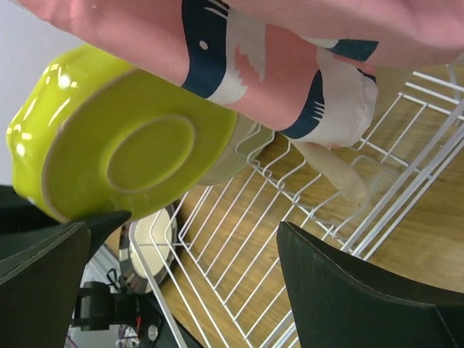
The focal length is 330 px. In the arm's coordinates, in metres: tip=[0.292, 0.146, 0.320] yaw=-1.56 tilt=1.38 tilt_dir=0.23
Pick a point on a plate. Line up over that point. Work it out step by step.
Plate: pixel (106, 137)
Going straight down, the gripper lands at: (418, 280)
Error right in the picture ≈ -0.066 m
Error up in the picture ≈ 0.076 m
Picture right, in the arm's axes = (cos(yaw), sin(yaw)) = (cos(-1.56), sin(-1.56)) = (0.011, -1.000)
Picture up, in the arm's axes = (-sin(yaw), cos(yaw)) = (1.000, 0.011)
Move = error right × picture right + error up × picture up = -0.066 × (0.011, -1.000) + 0.076 × (1.000, 0.011) = (0.075, 0.067) m
New position = tip + move = (0.292, 0.146) + (0.075, 0.067) = (0.367, 0.213) m
Length of the move = √(0.075² + 0.067²) = 0.101 m
Lined up before the move (within 0.02 m)? 0.101 ≥ 0.02, so no
